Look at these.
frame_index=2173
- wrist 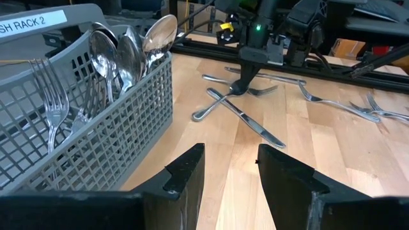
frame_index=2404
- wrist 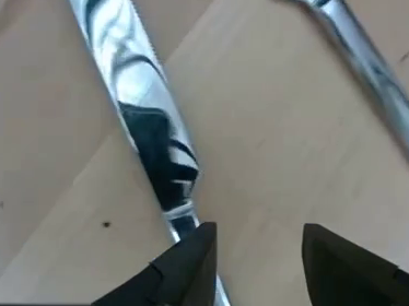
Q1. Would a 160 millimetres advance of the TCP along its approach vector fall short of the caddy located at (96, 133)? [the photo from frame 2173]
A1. No.

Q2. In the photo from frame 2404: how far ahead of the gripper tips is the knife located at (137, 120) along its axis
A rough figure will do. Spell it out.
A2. Twenty-six millimetres.

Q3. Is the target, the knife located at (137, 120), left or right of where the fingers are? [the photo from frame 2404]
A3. Left.

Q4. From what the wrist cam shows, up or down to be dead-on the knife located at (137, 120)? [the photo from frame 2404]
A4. Up.

